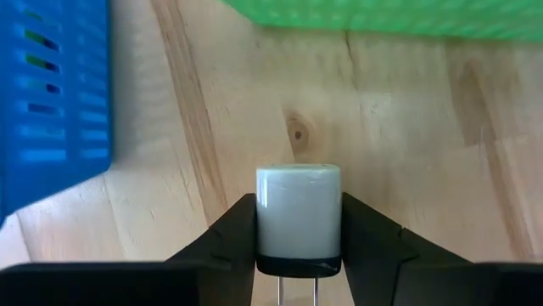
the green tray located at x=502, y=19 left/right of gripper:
right
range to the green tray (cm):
8.2
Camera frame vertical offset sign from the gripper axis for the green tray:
up
